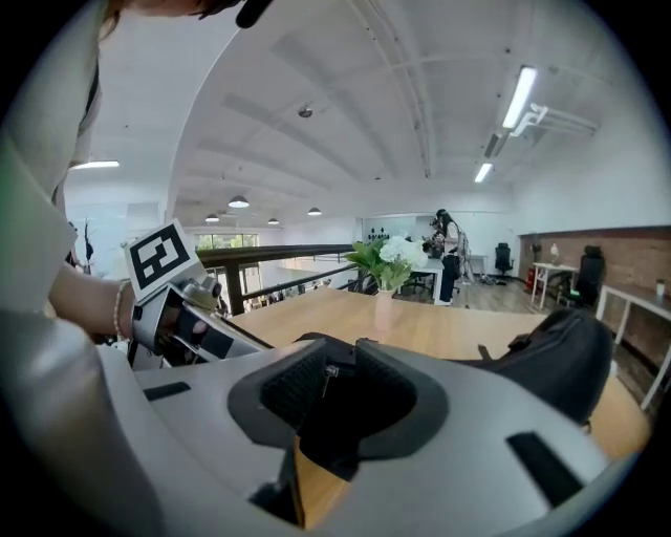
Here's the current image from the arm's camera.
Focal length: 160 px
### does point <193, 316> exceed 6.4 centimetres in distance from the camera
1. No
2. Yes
2

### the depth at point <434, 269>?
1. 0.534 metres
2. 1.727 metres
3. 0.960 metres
2

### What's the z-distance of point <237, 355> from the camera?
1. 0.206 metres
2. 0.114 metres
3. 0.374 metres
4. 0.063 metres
2

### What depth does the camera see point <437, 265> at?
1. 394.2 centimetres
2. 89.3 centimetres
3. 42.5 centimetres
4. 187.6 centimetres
4

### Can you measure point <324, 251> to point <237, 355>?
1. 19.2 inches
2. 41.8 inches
2

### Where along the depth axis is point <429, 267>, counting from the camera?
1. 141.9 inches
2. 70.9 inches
2

